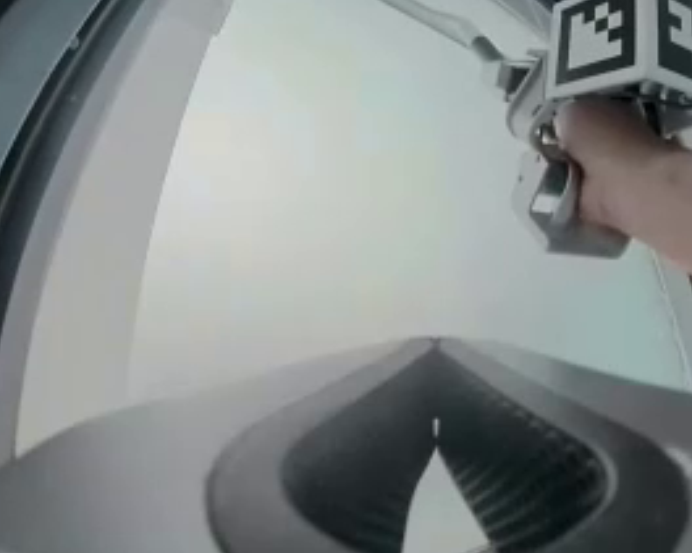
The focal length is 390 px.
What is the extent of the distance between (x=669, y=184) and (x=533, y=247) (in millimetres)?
217

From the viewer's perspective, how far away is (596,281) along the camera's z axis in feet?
1.371

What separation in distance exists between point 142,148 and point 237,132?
0.059 meters

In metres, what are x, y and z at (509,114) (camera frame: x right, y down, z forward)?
(0.099, -0.097, 0.212)

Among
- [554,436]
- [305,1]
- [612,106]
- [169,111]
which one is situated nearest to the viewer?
[554,436]

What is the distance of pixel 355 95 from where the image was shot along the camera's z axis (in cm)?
30.4

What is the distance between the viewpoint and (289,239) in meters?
0.243

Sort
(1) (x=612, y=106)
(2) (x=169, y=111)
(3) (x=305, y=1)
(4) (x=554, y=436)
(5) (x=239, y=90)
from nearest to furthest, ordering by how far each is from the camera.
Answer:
1. (4) (x=554, y=436)
2. (1) (x=612, y=106)
3. (2) (x=169, y=111)
4. (5) (x=239, y=90)
5. (3) (x=305, y=1)

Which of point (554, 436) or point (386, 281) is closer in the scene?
point (554, 436)

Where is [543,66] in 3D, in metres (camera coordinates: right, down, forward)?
(0.111, -0.117, 0.183)

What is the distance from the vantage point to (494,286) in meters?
0.323

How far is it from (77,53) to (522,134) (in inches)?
9.14

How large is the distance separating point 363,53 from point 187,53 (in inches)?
6.42

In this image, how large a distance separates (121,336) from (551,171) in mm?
246

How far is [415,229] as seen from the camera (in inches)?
11.72

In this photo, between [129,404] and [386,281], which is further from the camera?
[386,281]

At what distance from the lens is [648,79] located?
12.6 centimetres

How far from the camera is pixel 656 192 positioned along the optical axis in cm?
16.1

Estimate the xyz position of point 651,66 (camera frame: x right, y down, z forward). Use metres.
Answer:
(0.132, -0.086, 0.122)

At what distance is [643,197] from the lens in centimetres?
16.8

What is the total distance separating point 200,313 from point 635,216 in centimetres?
23.4

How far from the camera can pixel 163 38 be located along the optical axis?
224mm

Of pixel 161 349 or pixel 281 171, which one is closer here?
pixel 161 349
